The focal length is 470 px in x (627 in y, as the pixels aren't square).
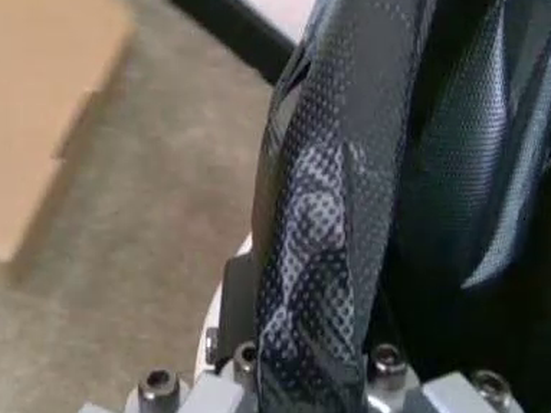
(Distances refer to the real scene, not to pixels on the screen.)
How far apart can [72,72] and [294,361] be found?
0.31 meters

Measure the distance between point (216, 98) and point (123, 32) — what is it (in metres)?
0.11

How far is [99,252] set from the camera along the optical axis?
37.2cm

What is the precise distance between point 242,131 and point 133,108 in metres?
0.11

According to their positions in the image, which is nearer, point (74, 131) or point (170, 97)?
point (74, 131)

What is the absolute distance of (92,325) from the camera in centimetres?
35.4

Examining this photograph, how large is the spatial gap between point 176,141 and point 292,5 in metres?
0.14

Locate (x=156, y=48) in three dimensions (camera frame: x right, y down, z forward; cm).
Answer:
(-11.4, -11.3, 44.7)

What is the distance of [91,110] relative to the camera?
14.10 inches

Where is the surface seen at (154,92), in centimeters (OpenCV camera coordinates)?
(-11.2, -7.9, 43.3)

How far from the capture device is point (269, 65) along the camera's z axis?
1.584 ft

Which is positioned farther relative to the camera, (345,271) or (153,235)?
(153,235)

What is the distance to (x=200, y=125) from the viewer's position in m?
0.45

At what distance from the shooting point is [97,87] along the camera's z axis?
35.0 centimetres

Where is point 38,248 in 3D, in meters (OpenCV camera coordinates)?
(-0.183, 0.024, 0.348)

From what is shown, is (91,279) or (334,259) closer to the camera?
(334,259)

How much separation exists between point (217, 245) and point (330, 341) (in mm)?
340

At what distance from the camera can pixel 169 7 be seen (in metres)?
0.47

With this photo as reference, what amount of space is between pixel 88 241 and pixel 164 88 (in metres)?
0.13

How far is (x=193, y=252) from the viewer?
0.41m

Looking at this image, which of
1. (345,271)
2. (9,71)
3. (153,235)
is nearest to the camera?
(345,271)

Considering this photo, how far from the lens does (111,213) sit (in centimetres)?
38.5

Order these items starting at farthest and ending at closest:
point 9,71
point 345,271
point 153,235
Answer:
1. point 153,235
2. point 9,71
3. point 345,271
